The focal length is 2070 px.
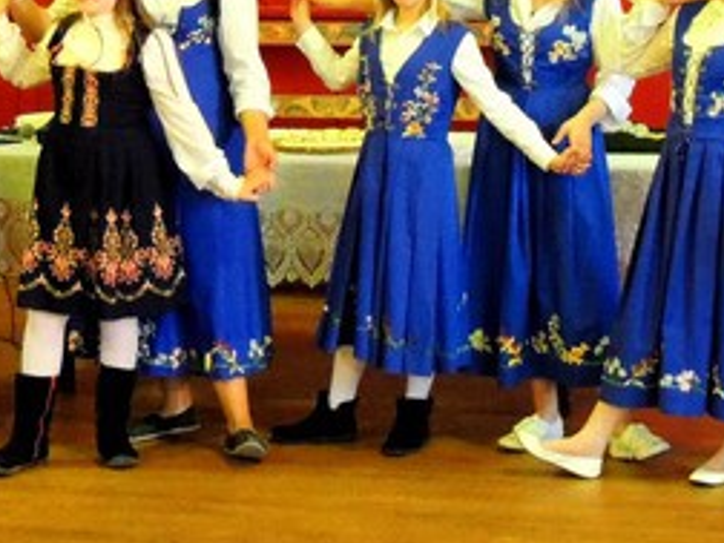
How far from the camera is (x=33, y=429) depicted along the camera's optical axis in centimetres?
475

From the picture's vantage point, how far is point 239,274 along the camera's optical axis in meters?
4.85

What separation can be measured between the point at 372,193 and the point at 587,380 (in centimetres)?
67

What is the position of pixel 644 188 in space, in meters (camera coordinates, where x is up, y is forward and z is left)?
(0.21, 5.11, -0.70)

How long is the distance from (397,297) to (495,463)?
46 centimetres

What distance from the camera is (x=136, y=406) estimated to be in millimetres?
5542

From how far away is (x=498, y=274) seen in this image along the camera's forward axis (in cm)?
489

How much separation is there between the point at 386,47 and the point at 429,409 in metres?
0.90

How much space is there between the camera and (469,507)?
14.7 feet

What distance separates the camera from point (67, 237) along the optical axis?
15.3 ft

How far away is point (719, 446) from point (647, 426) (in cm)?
27

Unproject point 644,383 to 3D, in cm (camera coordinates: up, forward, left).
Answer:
(-25, 457, -63)

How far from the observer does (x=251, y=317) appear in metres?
4.90

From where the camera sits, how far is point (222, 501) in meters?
4.55

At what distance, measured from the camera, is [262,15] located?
7.37m

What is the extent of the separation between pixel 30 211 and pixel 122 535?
96 cm

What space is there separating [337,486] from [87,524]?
0.60 m

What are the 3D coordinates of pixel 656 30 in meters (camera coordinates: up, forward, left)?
(0.54, 4.59, -0.66)
